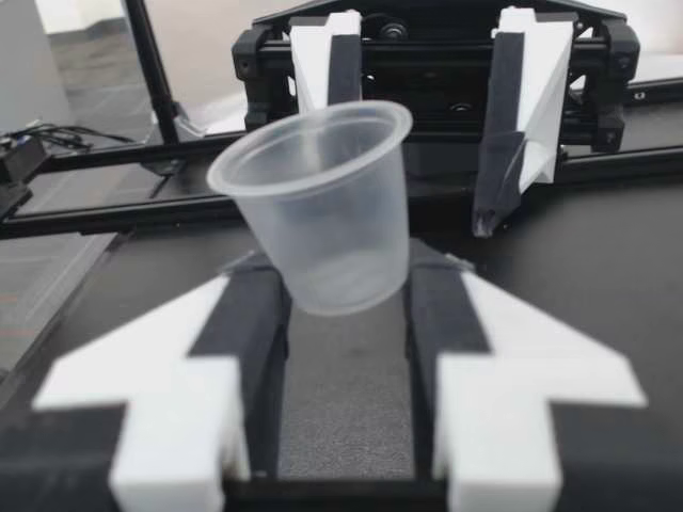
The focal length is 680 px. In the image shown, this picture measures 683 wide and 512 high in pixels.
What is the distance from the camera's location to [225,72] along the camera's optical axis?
2.771ft

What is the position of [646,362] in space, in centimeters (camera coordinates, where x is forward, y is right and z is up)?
(38.5, 17.5, -5.5)

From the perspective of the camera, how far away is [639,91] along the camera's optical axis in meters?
0.68

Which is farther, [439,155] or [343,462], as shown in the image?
[439,155]

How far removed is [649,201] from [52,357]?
0.47 meters

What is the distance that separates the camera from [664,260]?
46.9 cm

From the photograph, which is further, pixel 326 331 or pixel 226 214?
pixel 226 214

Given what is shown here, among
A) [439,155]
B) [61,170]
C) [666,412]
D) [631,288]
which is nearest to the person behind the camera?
[666,412]

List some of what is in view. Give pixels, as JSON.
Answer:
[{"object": "cup", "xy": [321, 204]}]

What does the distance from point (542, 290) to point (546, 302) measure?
1.5 cm

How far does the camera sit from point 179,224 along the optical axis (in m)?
0.66

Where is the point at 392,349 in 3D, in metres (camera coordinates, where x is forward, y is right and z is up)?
(0.434, 0.034, -0.054)

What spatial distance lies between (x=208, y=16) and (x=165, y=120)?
0.433 ft

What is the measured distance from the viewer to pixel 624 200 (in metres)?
0.55

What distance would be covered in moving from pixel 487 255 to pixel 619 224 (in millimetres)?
106

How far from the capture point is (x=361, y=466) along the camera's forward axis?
0.35 m

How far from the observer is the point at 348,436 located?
0.37m

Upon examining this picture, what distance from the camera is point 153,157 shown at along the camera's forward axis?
0.83m
